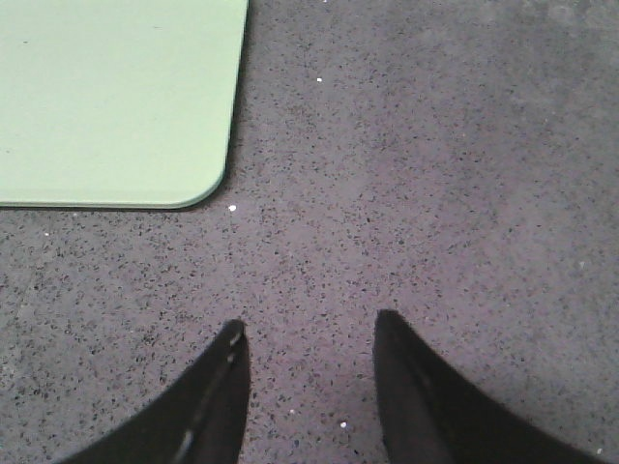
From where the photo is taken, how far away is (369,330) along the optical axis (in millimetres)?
282

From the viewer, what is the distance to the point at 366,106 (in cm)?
38.4

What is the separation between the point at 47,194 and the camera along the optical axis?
333 mm

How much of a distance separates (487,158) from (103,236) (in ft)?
0.908

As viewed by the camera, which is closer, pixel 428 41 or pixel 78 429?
pixel 78 429

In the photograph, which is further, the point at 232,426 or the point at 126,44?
the point at 126,44

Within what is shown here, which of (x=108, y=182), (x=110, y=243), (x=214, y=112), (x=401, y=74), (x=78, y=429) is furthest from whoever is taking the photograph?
(x=401, y=74)

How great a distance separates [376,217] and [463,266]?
6.4 cm

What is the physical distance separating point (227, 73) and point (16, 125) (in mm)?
168

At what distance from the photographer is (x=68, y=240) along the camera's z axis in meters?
0.317

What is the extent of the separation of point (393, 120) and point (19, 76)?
1.021 ft

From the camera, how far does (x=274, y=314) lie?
28.8 centimetres

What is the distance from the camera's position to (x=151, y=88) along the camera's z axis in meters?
0.393

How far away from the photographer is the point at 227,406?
0.085 meters

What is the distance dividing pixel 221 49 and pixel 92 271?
224 mm

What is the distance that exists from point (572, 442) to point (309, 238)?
0.603ft

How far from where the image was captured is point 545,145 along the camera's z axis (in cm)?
36.0

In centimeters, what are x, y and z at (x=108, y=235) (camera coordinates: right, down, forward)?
(-13.2, 1.0, 31.9)

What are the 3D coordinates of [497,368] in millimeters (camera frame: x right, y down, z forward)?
(107, 83, 270)

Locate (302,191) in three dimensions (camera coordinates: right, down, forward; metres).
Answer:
(-0.003, -0.021, 0.338)

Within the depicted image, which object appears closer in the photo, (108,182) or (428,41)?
(108,182)

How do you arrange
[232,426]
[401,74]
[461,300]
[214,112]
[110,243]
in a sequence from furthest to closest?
[401,74] → [214,112] → [110,243] → [461,300] → [232,426]

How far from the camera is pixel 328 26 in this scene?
44.1 cm
